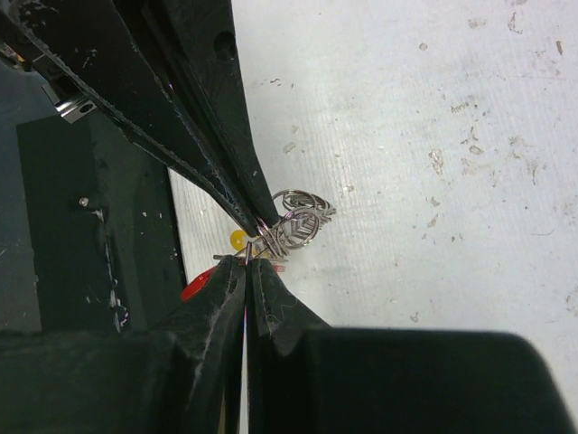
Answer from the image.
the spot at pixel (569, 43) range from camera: 34.7cm
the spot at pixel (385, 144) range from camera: 34.0cm
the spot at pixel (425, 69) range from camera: 34.7cm
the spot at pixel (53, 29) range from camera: 8.7cm
